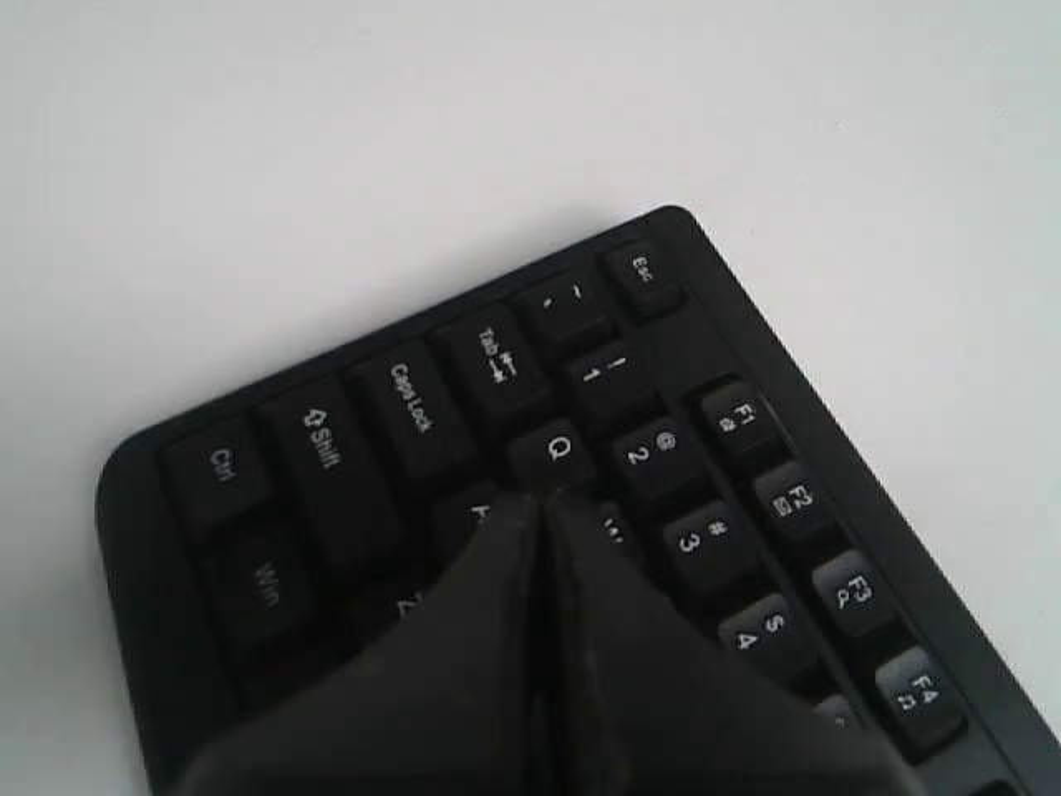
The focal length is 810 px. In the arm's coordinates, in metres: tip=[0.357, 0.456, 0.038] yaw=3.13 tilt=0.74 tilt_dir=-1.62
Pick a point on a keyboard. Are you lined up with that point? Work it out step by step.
Keyboard: pixel (282, 521)
Going straight down, the gripper lands at: (521, 622)
Offset right in the picture ≈ -0.046 m
Offset up in the picture ≈ 0.016 m
Picture right, in the arm's axes = (cos(yaw), sin(yaw)) = (cos(3.13), sin(3.13)) = (-1.000, 0.012)
Picture up, in the arm's axes = (-sin(yaw), cos(yaw)) = (-0.012, -1.000)
Move = offset right × picture right + offset up × picture up = -0.046 × (-1.000, 0.012) + 0.016 × (-0.012, -1.000) = (0.046, -0.017) m
New position = tip + move = (0.357, 0.456) + (0.046, -0.017) = (0.403, 0.439) m
Length of the move = √(0.046² + (-0.017)²) = 0.049 m
Lined up (within 0.02 m)? 0.049 ≥ 0.02, so no
